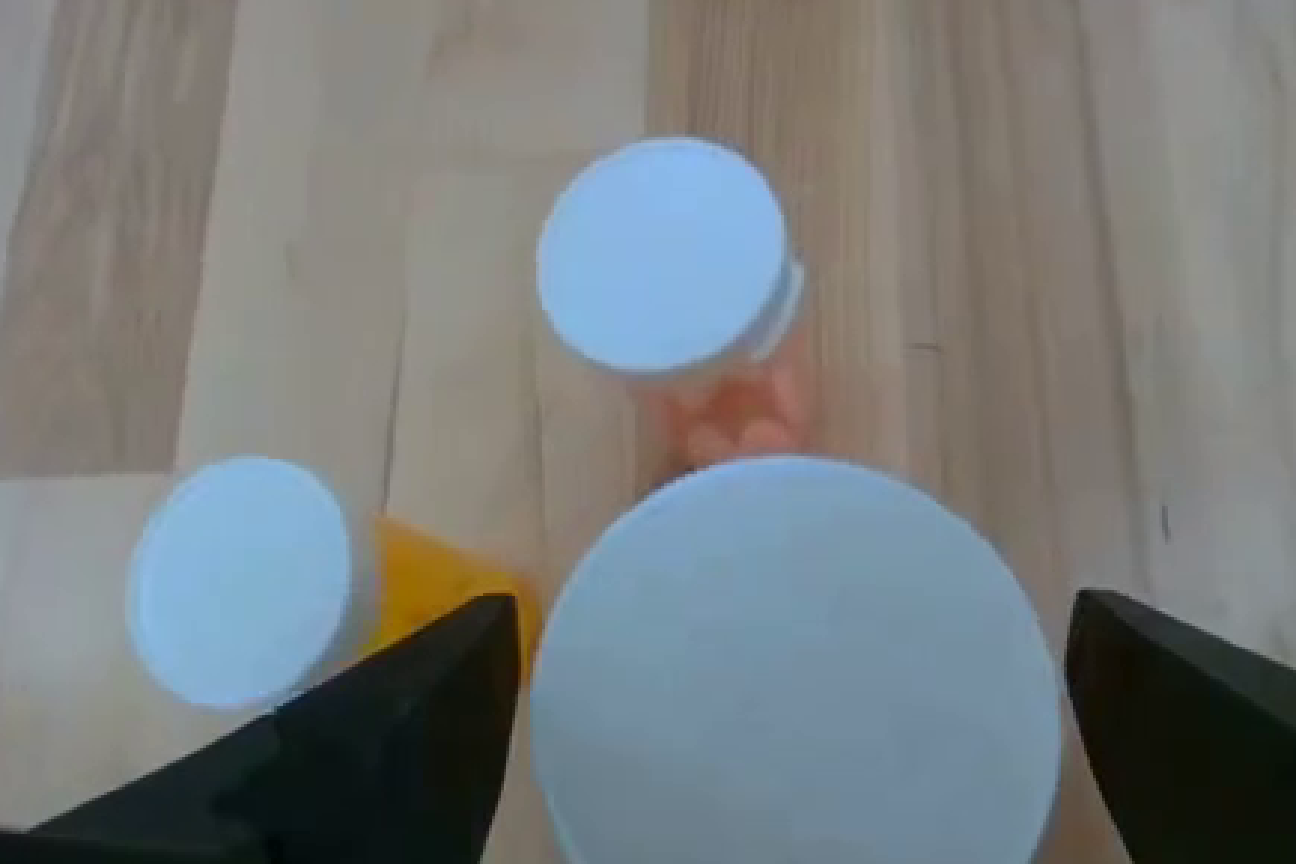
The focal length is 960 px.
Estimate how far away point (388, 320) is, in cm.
17.2
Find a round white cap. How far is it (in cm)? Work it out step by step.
Location: (659, 242)
Edge pixels: (537, 257), (788, 257)
Span in the image = 788 − 537 = 251 px
Actual span ≈ 2.6 cm
Depth = focal length × actual span / span in the image = 960 × 2.6 / 251 = 9.9 cm
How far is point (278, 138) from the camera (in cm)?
18.7
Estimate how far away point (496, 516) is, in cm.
15.9
